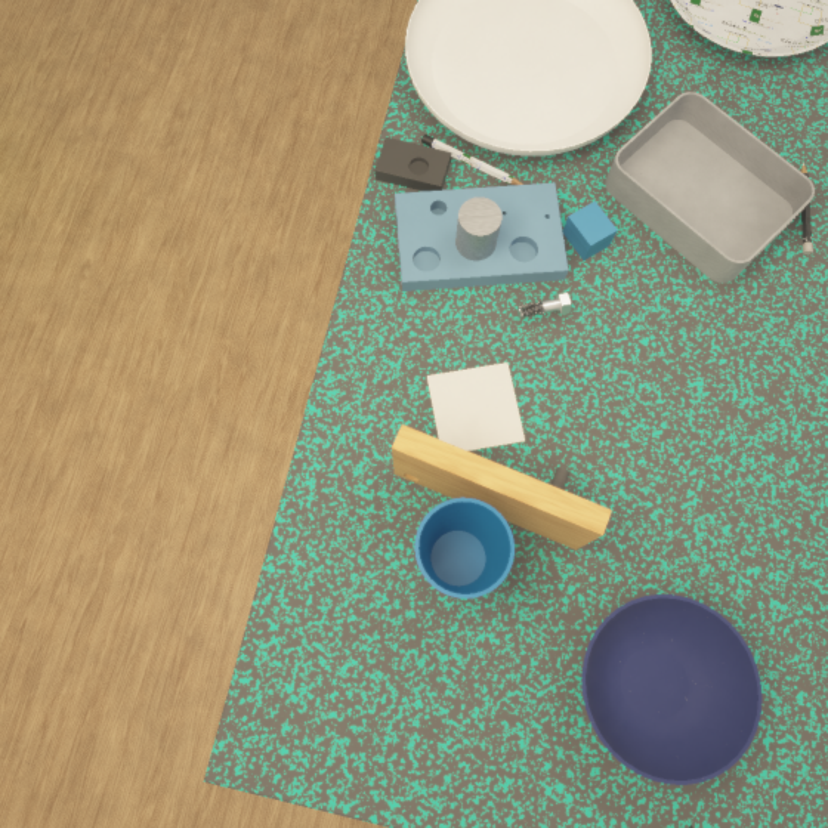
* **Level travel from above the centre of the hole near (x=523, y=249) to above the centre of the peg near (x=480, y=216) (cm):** 4.6 cm
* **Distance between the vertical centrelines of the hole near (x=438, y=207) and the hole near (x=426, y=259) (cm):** 5.6 cm
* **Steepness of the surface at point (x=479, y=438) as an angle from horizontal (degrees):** 0 deg
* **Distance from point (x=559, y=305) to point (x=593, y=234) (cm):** 7.5 cm
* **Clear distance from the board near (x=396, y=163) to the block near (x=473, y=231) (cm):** 0.7 cm
